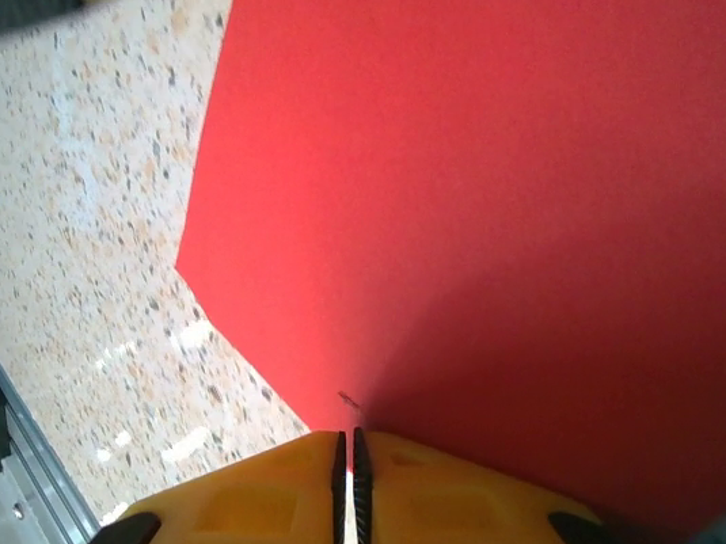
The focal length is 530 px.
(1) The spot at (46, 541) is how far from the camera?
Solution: roughly 29.1 cm
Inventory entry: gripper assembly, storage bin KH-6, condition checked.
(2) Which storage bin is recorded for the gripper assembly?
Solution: Bin KH-6
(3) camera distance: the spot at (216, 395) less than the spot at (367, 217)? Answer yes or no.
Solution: no
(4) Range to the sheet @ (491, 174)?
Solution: roughly 6.7 cm
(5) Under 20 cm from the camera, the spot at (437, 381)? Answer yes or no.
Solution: yes
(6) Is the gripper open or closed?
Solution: Nearly fully closed
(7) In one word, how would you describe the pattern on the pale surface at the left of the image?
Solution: Speckled
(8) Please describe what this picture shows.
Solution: A gripper with yellow-orange fingers is positioned over the edge of a red sheet lying on a pale speckled surface.
